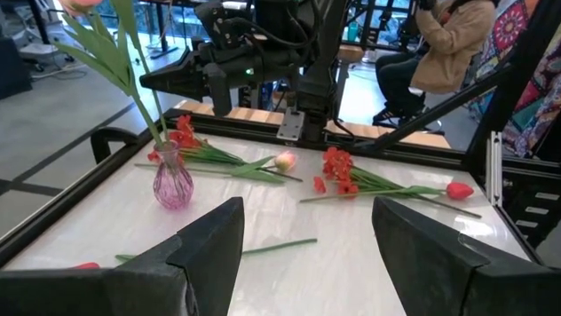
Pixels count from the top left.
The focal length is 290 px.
**Question:** Compare the depth of the spot at [226, 58] and the spot at [252, 207]. Which is farther? Use a full sentence.
**Answer:** Between the spot at [226, 58] and the spot at [252, 207], the greater distance from the camera belongs to the spot at [252, 207].

**Question:** Compare the depth of the spot at [549, 93] and the person at [444, 39]. Which is farther? Use a full sentence.
**Answer:** Between the spot at [549, 93] and the person at [444, 39], the greater distance from the camera belongs to the spot at [549, 93].

**Question:** Compare the depth of the spot at [523, 124] and the spot at [539, 56]. Which is farther? Use a full sentence.
**Answer:** Between the spot at [523, 124] and the spot at [539, 56], the greater distance from the camera belongs to the spot at [523, 124].

**Question:** What's the as-the-crow-flies distance from the spot at [549, 93] to the person at [444, 39]? Use a full sentence.
**Answer:** The 3D distance between the spot at [549, 93] and the person at [444, 39] comes to 145 cm.

**Question:** Give the 3D distance separating the spot at [430, 196] and the spot at [523, 124]. Use a full sentence.
**Answer:** From the spot at [430, 196] to the spot at [523, 124] it is 273 cm.

**Question:** Distance from camera to the spot at [227, 160]: does it exceed 46 cm?
**Answer:** Yes.

